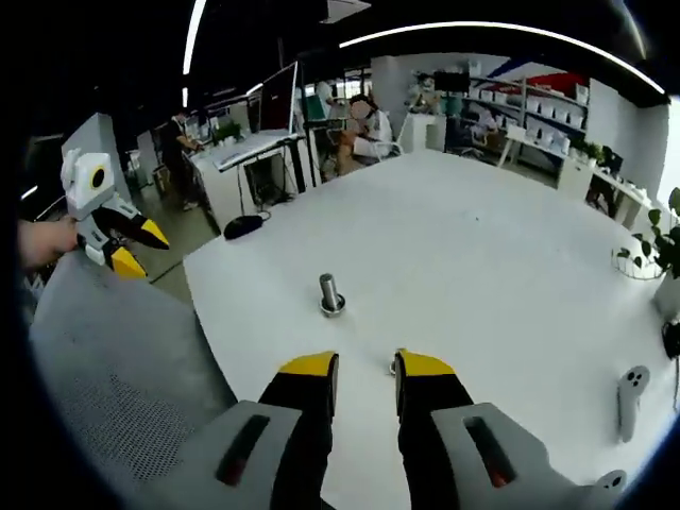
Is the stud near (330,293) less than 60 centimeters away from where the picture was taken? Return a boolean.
True
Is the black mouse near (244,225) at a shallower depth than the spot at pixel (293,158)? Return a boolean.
True
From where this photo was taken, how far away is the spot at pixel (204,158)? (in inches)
83.3 inches
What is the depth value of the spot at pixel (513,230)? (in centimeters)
45.8 centimeters
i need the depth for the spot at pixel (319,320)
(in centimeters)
31.4 centimeters
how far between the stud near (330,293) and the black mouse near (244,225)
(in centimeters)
36.1 centimeters
